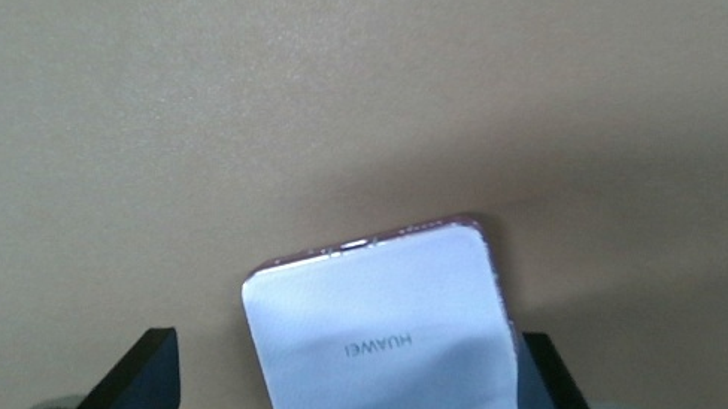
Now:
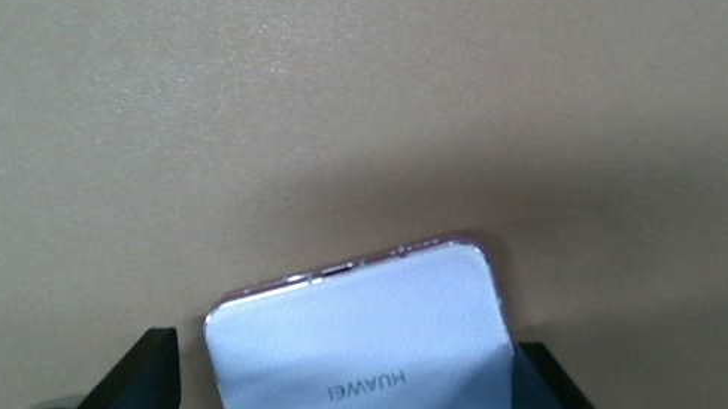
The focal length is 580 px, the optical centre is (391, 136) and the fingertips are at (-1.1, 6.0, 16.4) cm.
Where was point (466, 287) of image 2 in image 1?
[464, 263]
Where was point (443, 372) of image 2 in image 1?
[444, 336]
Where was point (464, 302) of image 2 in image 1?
[463, 276]
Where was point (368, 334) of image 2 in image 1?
[382, 301]
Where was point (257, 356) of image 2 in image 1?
[285, 316]
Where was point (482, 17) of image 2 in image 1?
[471, 20]
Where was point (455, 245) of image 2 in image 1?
[457, 226]
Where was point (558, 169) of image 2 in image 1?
[547, 154]
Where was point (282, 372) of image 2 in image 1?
[307, 331]
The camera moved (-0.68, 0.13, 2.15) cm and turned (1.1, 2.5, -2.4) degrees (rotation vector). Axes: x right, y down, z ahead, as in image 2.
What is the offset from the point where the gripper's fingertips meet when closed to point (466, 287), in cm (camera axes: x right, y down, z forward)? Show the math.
Match in image 1: (464, 263)
Lens distortion: small
Without the rotation = (464, 263) rotated by (-1.1, -2.5, 2.4) degrees = (433, 277)
Parallax in x = 433 − 466 = -33 px
Pixels from centre = 433 − 391 = 42 px
Depth = (focal length × move right − pixels from centre × move ahead) / parallax = (580 × (-0.68) − 42 × 2.15) / (-33) = (-394.4 − 90.3) / (-33) = -484.7 / (-33) = 14.7 cm
Right of the camera = (x − centre x) × depth / focal length = (466 − 391) × 14.7 / 580 = 1.9 cm
Down from the camera = (y − centre y) × depth / focal length = (287 − 136) × 14.7 / 580 = 3.8 cm
From the fingertips = (right, down, depth) − fingertips = (1.9, 3.8, 14.7) − (-1.1, 6.0, 16.4) = (3.0, -2.2, -1.7) cm
Would the fingertips close on that exact spot? no
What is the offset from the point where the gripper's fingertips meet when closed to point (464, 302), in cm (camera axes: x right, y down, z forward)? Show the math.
Match in image 1: (463, 276)
Lens distortion: small
Without the rotation = (463, 276) rotated by (-1.1, -2.5, 2.4) degrees = (432, 290)
Parallax in x = 432 − 464 = -32 px
Pixels from centre = 432 − 391 = 41 px
Depth = (focal length × move right − pixels from centre × move ahead) / parallax = (580 × (-0.68) − 41 × 2.15) / (-32) = (-394.4 − 88.15) / (-32) = -482.55 / (-32) = 15.1 cm
Right of the camera = (x − centre x) × depth / focal length = (464 − 391) × 15.1 / 580 = 1.9 cm
Down from the camera = (y − centre y) × depth / focal length = (302 − 136) × 15.1 / 580 = 4.3 cm
From the fingertips = (right, down, depth) − fingertips = (1.9, 4.3, 15.1) − (-1.1, 6.0, 16.4) = (3.0, -1.7, -1.3) cm
Would the fingertips close on that exact spot? maybe
